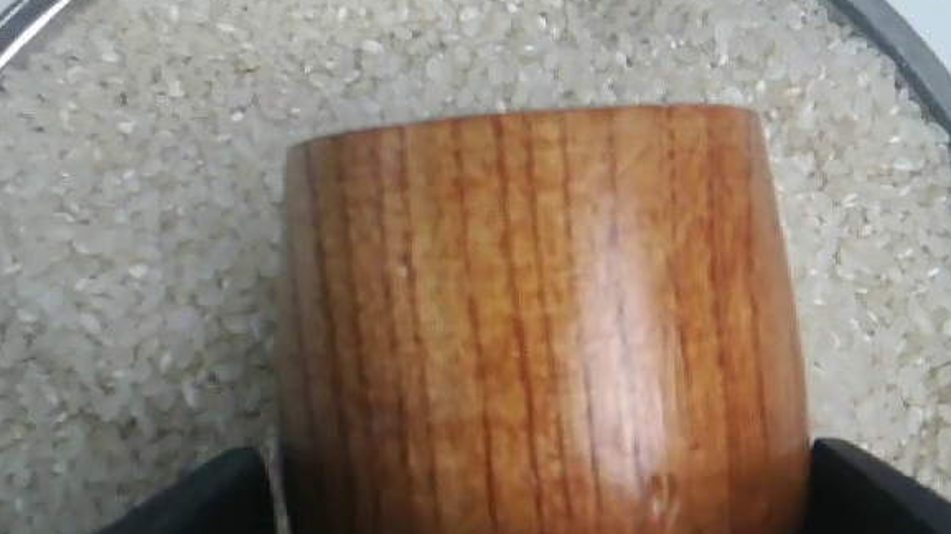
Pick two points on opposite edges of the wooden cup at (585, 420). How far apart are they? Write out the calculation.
Physical span ≈ 6.8 cm
Edges: (281, 447), (807, 401)
Span in the image = √((807 - 281)² + (447 - 401)²) = 528 px
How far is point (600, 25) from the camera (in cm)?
17.7
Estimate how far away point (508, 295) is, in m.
0.09
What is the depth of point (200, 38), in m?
0.18
